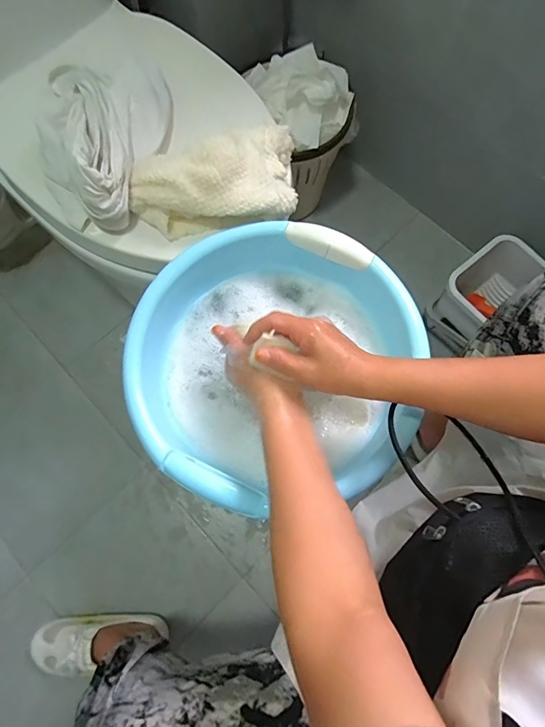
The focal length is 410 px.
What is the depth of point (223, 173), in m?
0.482
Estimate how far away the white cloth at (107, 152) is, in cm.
53.1
